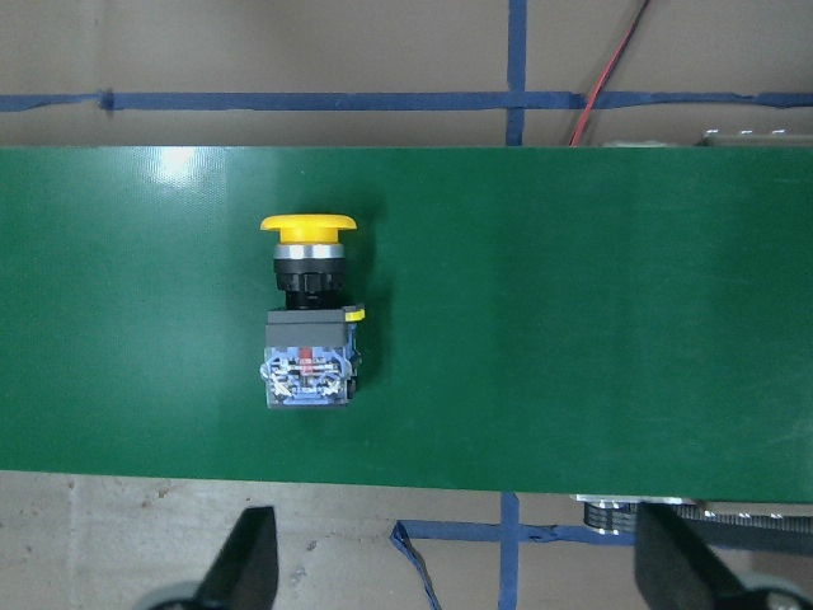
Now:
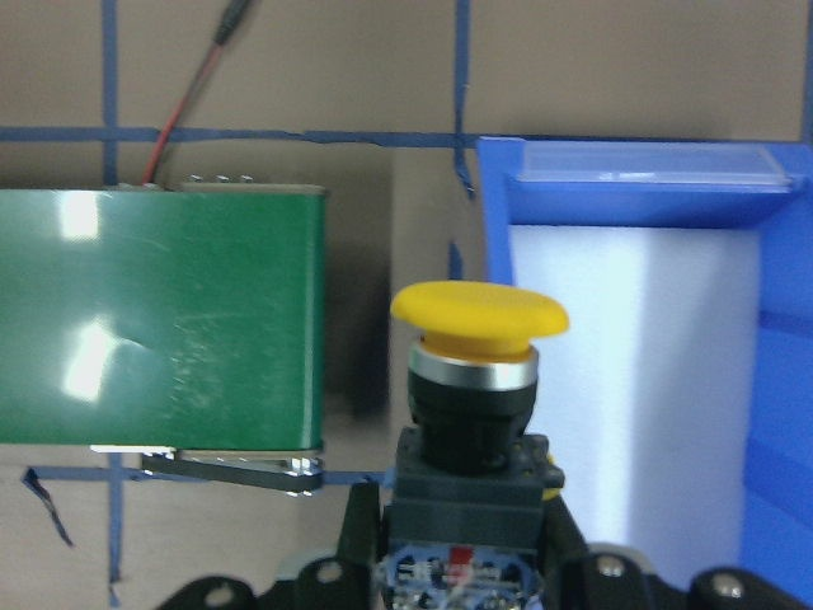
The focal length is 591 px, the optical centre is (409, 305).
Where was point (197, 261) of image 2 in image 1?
[729, 236]
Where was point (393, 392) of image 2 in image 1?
out of view
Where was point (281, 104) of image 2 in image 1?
[729, 60]
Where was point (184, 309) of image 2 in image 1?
[711, 300]
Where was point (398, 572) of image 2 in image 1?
moved
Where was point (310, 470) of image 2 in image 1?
out of view
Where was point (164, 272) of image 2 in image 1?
[684, 252]
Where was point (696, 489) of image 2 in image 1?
out of view
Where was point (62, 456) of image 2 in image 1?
[441, 506]
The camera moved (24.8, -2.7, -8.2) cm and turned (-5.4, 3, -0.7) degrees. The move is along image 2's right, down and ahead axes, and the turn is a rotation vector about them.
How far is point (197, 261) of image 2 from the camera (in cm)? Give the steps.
Match in image 1: (729, 236)
Lens distortion: small
Corrected for the turn = (729, 236) rotated by (5.4, -3, 0.7) degrees = (696, 185)
Disparity in x = 696 − 197 = 499 px
Pixels from centre = 696 − 409 = 287 px
Depth = (focal length × move right − pixels from centre × move ahead) ÷ disparity = (591 × 24.8 − 287 × (-8.2)) ÷ 499 = (14656.8 − (-2353.4)) ÷ 499 = 17010.2 ÷ 499 = 34.1 cm
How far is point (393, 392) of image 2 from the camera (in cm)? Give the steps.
Match in image 1: out of view, so can't triangulate
Depth ≈ 41.8 cm
